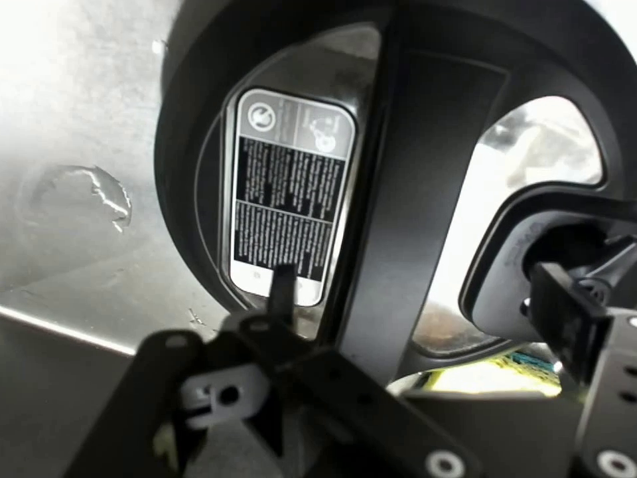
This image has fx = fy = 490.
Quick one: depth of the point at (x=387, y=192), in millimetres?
The point at (x=387, y=192) sits about 160 mm away.
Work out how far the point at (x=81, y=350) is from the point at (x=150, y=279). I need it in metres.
My estimate is 0.087 m.
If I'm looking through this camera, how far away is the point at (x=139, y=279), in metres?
The depth is 0.320 m.
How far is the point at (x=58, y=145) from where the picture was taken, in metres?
Maybe 0.264 m.
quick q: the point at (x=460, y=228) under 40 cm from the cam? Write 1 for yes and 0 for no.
1
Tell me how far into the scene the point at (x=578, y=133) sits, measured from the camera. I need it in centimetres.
I'd estimate 18.1 cm.
